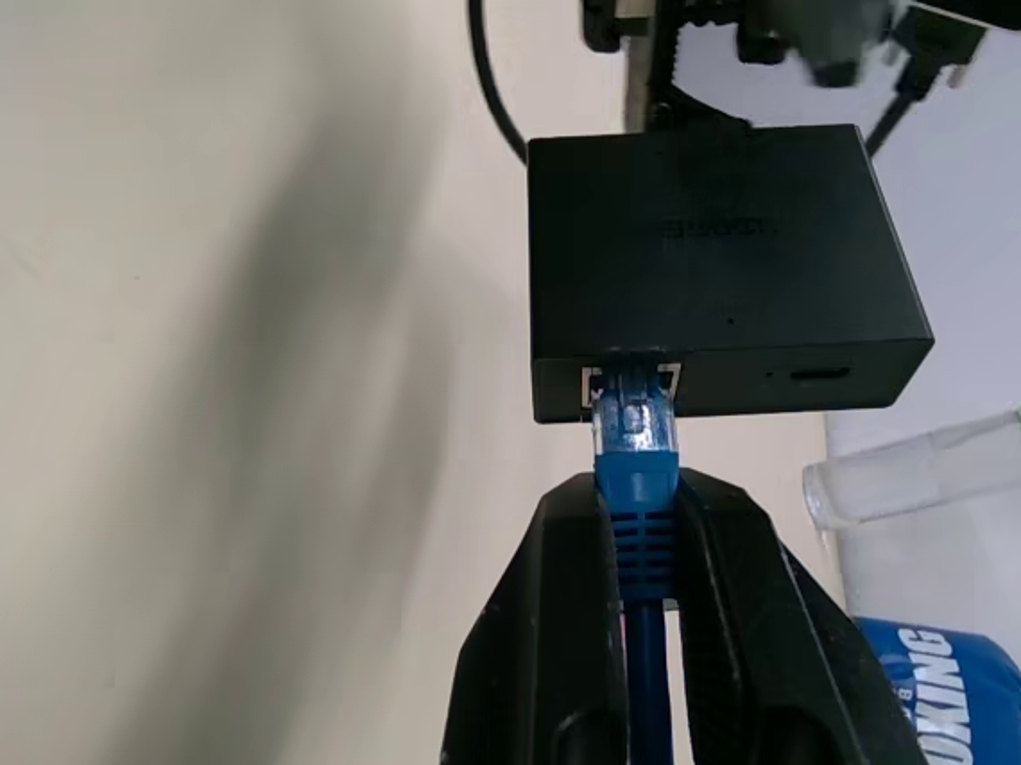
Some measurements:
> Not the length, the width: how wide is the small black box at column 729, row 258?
5.8 centimeters, roughly.
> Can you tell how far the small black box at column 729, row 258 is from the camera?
That's 11.1 centimeters.
